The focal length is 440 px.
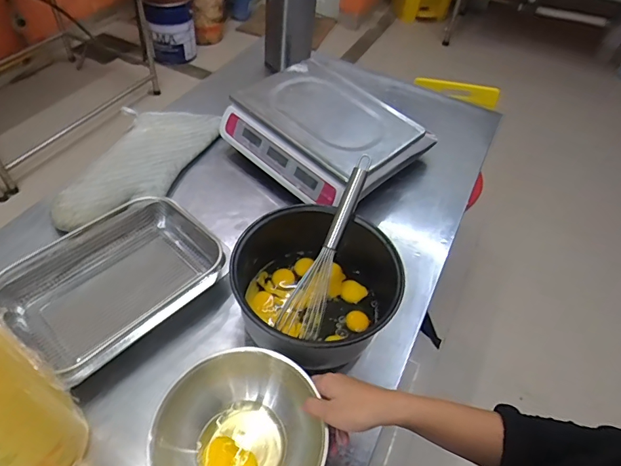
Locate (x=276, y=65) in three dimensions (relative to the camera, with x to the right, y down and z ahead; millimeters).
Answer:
(-88, -430, 1130)

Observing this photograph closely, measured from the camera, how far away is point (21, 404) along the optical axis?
1.414ft

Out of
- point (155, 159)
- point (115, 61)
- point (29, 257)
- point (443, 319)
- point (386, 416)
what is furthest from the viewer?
point (115, 61)

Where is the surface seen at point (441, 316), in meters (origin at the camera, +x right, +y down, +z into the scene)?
(0.618, 0.390, 2.077)

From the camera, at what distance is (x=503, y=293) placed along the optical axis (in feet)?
6.63

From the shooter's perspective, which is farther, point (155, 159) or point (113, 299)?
point (155, 159)

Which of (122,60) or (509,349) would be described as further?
(122,60)

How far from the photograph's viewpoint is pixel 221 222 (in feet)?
2.67

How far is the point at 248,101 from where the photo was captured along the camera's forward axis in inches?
33.70

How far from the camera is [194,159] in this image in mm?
906

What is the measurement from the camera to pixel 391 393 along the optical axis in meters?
0.48

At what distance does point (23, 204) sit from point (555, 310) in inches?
95.64

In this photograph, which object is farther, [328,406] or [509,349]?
[509,349]

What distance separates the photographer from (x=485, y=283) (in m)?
2.01

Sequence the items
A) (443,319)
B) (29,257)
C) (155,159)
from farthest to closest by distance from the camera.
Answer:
1. (443,319)
2. (155,159)
3. (29,257)

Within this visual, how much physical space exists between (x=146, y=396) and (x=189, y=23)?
2540mm

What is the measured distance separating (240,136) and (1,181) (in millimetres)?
1476

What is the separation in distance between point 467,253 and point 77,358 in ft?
5.43

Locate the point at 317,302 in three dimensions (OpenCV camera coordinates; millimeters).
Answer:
(10, 105, 671)

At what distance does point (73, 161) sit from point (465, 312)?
1.98 meters

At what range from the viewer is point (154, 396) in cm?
59.5

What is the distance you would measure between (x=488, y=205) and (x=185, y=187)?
1272 mm

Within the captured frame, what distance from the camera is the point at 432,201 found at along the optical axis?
2.997 ft
